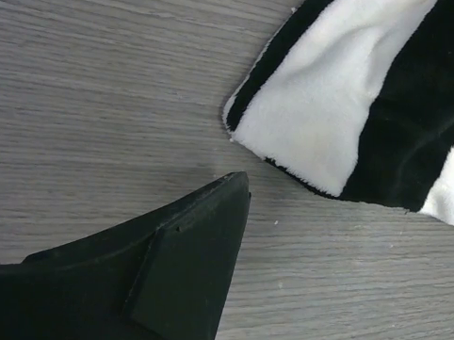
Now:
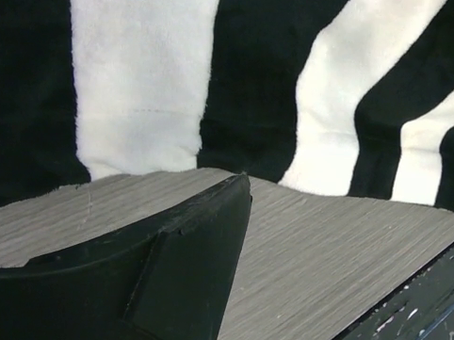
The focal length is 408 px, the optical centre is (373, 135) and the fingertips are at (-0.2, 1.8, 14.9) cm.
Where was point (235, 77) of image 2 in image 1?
out of view
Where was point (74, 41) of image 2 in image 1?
out of view
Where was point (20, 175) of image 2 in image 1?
[398, 181]
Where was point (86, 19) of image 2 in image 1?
out of view
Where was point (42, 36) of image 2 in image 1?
out of view
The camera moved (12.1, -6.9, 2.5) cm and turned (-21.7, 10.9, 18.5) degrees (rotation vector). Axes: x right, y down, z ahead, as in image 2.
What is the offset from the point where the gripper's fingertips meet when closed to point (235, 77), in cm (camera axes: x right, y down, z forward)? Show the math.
Same point in image 1: out of view, so can't triangulate
Depth by eye ≈ 21.3 cm
Right of the camera = (x − centre x) × depth ÷ focal length = (235 − 373) × 21.3 ÷ 408 = -7.2 cm
Down from the camera = (y − centre y) × depth ÷ focal length = (77 − 135) × 21.3 ÷ 408 = -3.0 cm
Offset = (right, down, depth) − fingertips = (-7.2, -3.0, 21.3) − (-0.2, 1.8, 14.9) = (-7.0, -4.8, 6.4) cm
Between the fingers? no
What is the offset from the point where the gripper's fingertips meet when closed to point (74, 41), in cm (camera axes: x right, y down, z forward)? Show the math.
Same point in image 1: out of view, so can't triangulate
Depth by eye ≈ 16.6 cm
Right of the camera ≈ -12.3 cm
Down from the camera ≈ -3.9 cm
Offset = (right, down, depth) − fingertips = (-12.3, -3.9, 16.6) − (-0.2, 1.8, 14.9) = (-12.1, -5.7, 1.7) cm
Between the fingers? no
